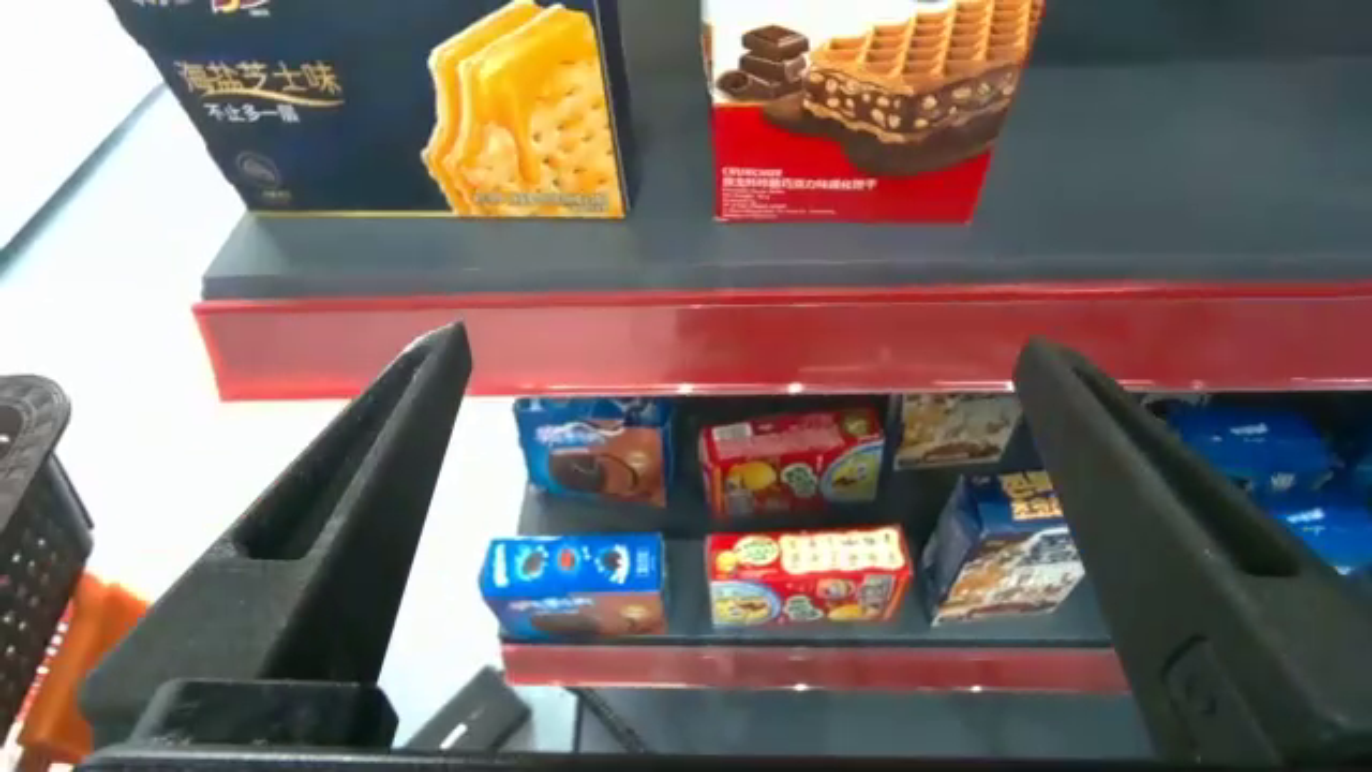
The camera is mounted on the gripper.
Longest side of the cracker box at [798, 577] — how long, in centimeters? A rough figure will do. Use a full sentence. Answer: Physically, the cracker box at [798, 577] is about 15 cm in length.
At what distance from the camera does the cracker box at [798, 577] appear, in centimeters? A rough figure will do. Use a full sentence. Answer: The distance from the camera to the cracker box at [798, 577] is 52 cm.
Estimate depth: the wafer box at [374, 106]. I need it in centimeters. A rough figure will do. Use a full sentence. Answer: The wafer box at [374, 106] is at a depth of 25 cm.
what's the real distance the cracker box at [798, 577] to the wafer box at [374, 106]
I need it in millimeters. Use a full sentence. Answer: The estimated distance from the wafer box at [374, 106] to the cracker box at [798, 577] is 410 mm.
